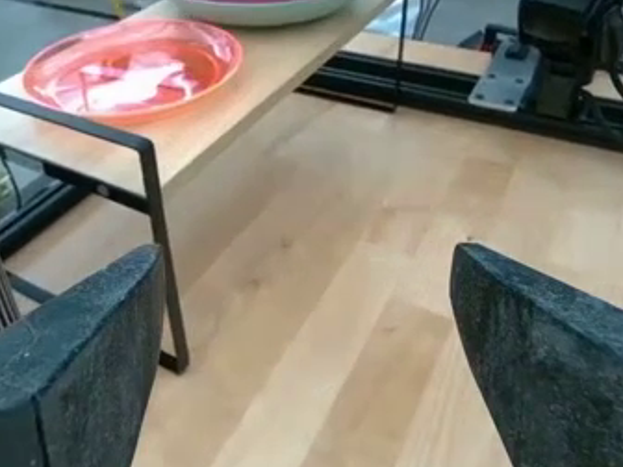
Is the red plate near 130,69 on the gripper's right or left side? left
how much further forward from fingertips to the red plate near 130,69 around 13.8 in
